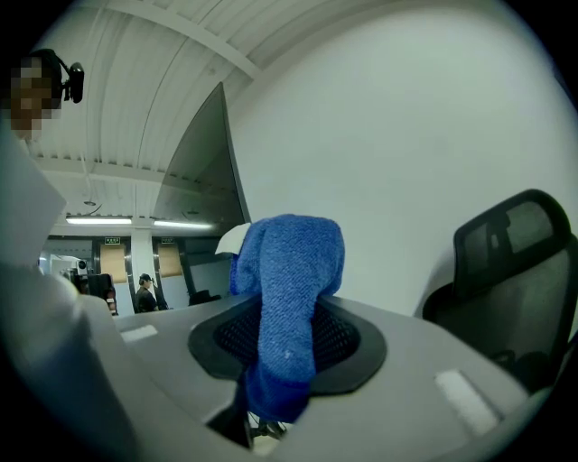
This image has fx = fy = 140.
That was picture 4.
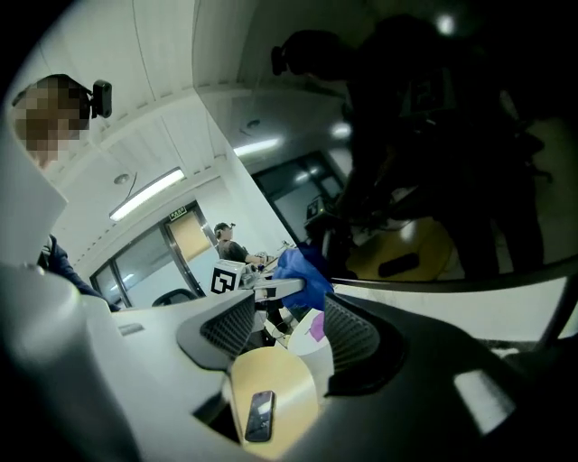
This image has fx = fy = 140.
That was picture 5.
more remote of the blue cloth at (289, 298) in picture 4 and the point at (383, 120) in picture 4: The point at (383, 120) in picture 4.
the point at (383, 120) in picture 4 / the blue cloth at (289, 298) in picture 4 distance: 63.6 centimeters.
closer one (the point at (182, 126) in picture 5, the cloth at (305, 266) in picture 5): The cloth at (305, 266) in picture 5.
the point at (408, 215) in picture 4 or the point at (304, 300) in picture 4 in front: The point at (304, 300) in picture 4.
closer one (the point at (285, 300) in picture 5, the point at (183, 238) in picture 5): The point at (285, 300) in picture 5.
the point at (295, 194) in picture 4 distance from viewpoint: 60.7 centimeters.
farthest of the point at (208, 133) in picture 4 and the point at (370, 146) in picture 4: The point at (208, 133) in picture 4.
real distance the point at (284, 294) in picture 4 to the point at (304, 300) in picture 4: 1.3 centimeters.
